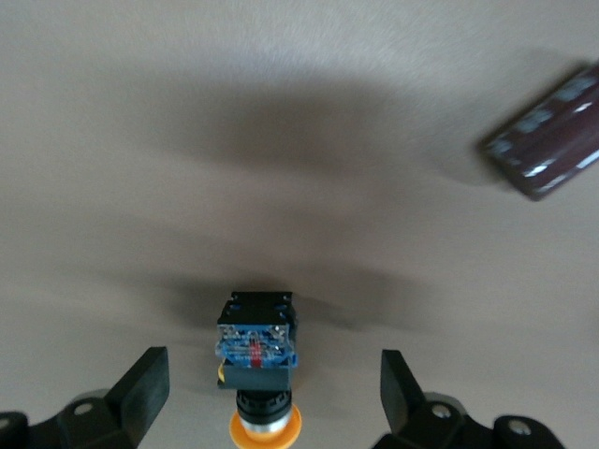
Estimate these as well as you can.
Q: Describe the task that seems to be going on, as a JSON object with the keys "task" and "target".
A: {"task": "positioning the open gripper to grasp an object", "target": "push-button switch with a blue body"}
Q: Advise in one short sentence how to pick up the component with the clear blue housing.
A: Close the fingers gently on opposite sides of its body, without pressing on the round orange end.
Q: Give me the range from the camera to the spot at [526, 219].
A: Roughly 16.5 centimeters
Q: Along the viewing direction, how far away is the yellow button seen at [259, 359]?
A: Roughly 17.1 centimeters
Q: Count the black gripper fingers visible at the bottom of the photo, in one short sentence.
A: There are two black gripper fingers.
